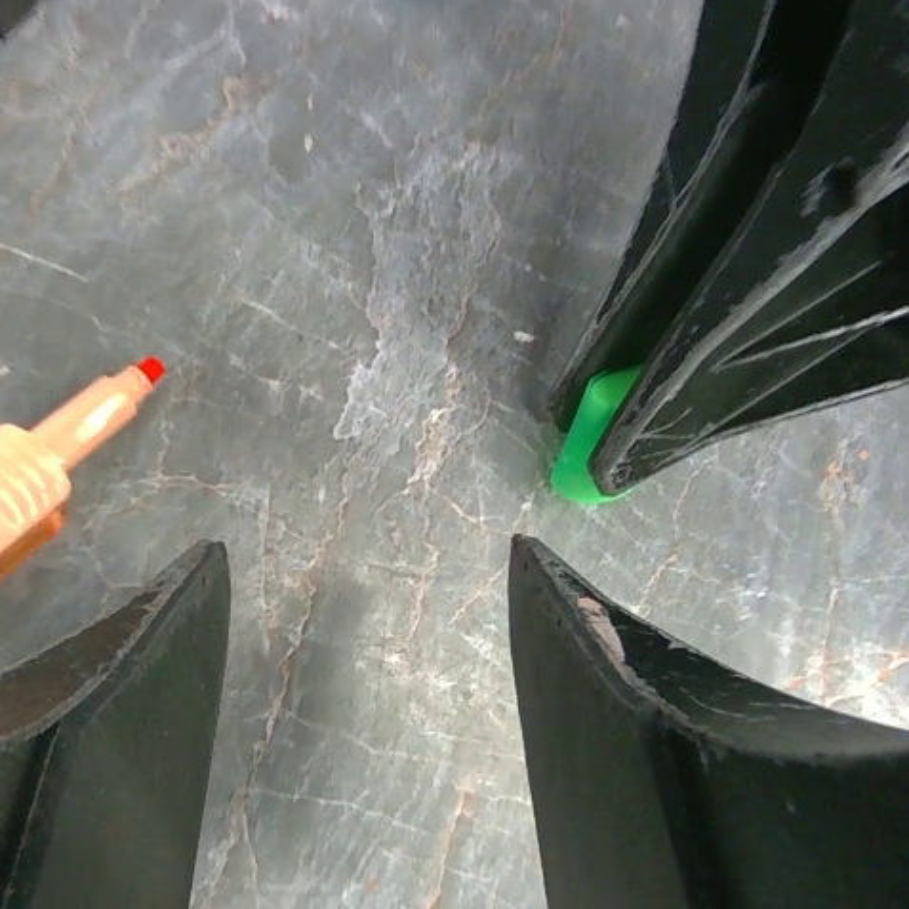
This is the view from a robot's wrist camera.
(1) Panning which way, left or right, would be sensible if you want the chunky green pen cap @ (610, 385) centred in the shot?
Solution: right
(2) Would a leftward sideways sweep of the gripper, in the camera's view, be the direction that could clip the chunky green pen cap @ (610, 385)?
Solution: no
